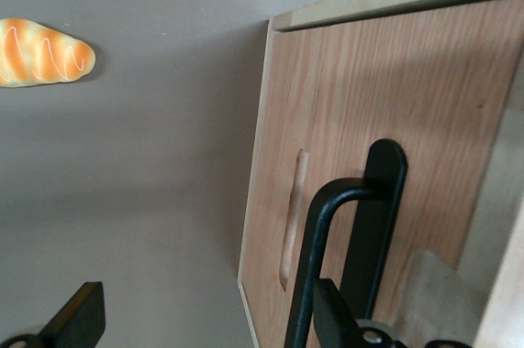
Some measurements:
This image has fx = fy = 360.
**Question:** Give me the side offset to the top drawer at 377,188, measured from the fingertips.
A) right 0.080 m B) left 0.080 m
**Answer:** A)

**Question:** Robot, how far forward along the approach axis is the top drawer at 377,188 from your fingertips? Measure in metres.
**Answer:** 0.010 m.

**Question:** How much should the hand move up or down, in its own frame, to line up with the top drawer at 377,188?
A) up 0.036 m B) down 0.036 m
**Answer:** A)

